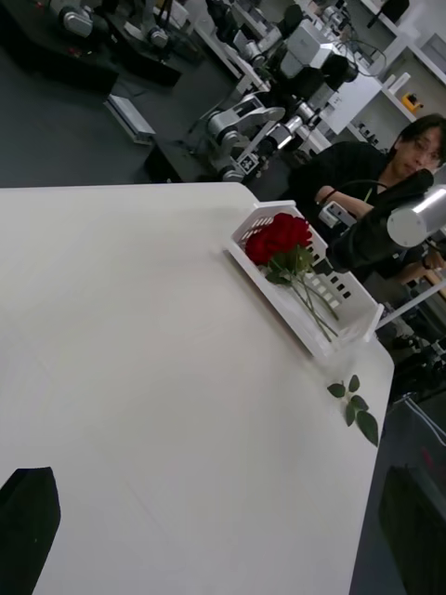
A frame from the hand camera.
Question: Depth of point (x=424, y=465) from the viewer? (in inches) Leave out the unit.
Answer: 96.6

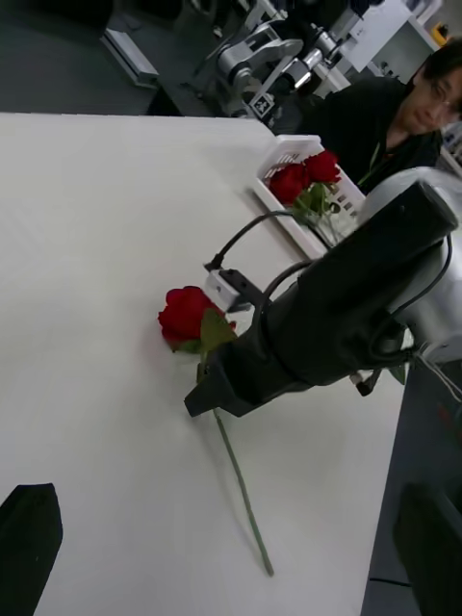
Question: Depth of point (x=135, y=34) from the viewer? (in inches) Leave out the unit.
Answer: 107.7

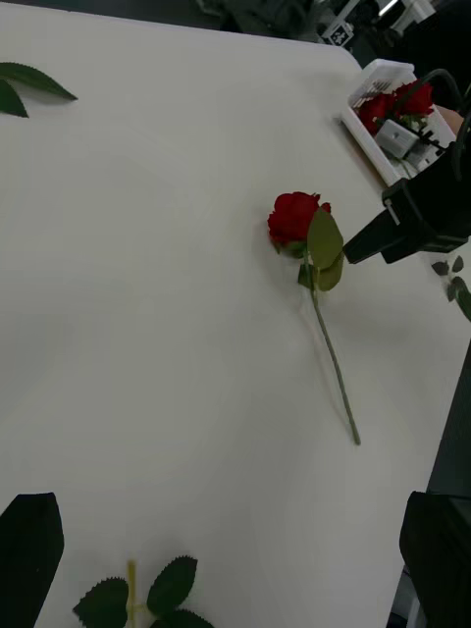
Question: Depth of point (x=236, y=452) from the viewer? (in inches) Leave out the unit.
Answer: 13.4

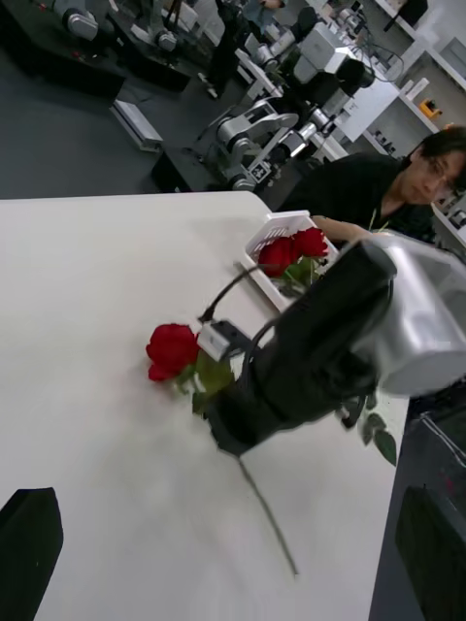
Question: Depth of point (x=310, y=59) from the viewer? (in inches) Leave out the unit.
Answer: 77.1

